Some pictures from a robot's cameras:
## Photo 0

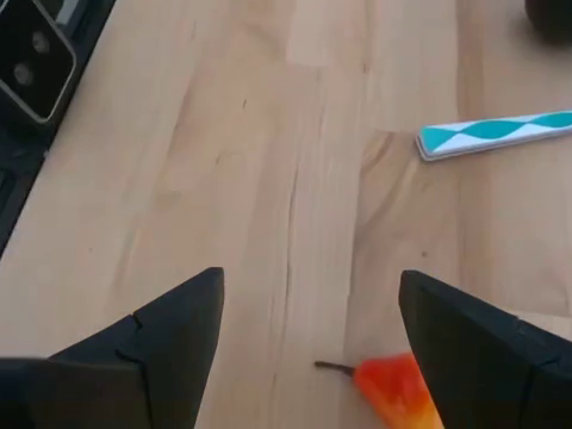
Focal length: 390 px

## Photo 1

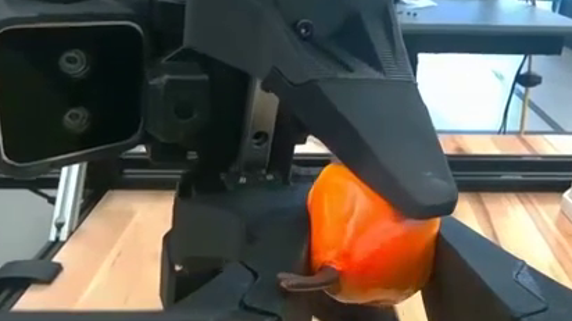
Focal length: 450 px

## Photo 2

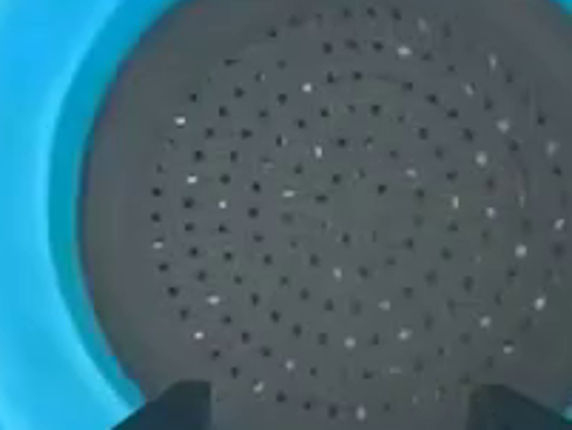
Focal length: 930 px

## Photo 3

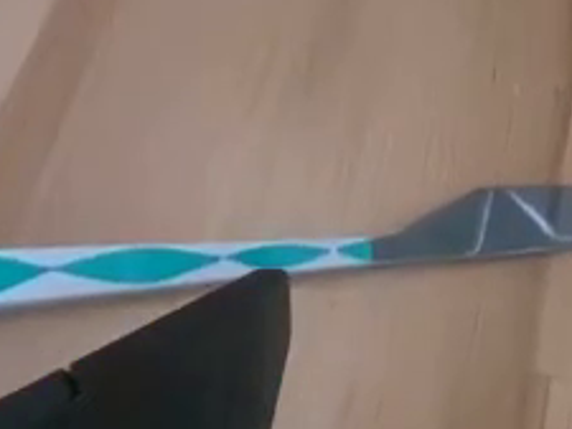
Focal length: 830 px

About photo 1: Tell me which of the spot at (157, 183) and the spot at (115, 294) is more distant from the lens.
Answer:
spot at (157, 183)
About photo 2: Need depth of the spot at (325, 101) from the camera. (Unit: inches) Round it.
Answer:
9
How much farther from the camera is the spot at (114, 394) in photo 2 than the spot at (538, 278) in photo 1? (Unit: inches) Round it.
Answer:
5
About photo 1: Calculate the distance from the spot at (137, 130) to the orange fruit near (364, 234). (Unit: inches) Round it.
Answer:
3
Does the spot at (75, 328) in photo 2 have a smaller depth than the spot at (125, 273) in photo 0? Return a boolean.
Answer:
false
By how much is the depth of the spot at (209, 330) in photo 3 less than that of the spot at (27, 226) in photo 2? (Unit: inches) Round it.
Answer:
4
